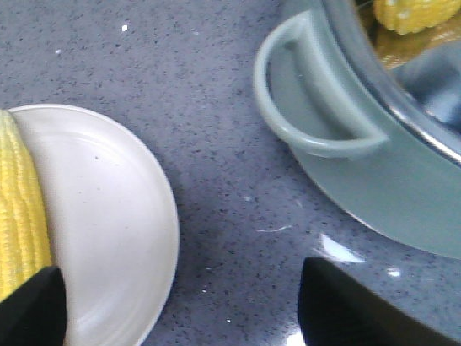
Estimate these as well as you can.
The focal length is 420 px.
distance from fingertips to the cream plate near (x=113, y=219)?
Approx. 7.5 inches
